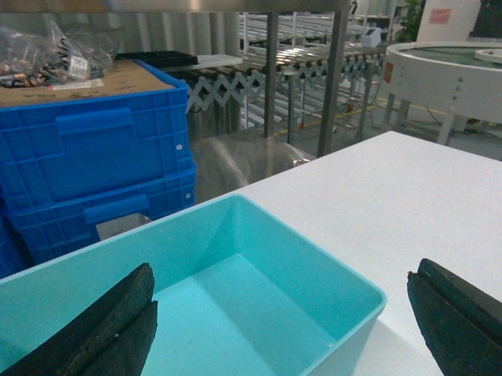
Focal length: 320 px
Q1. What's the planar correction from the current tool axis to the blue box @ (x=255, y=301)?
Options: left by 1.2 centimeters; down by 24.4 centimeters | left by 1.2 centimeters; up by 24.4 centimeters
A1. left by 1.2 centimeters; down by 24.4 centimeters

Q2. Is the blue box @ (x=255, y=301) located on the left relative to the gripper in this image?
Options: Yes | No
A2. Yes

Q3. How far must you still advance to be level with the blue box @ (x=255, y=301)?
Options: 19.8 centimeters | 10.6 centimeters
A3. 19.8 centimeters

